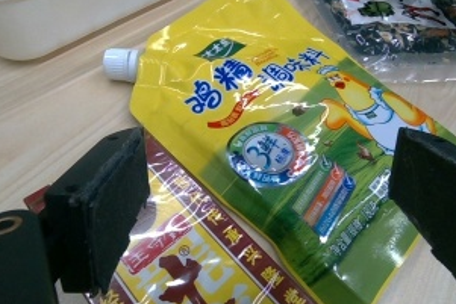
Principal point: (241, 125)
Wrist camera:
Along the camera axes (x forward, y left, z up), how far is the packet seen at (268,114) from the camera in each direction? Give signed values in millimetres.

[186, -16, 7]

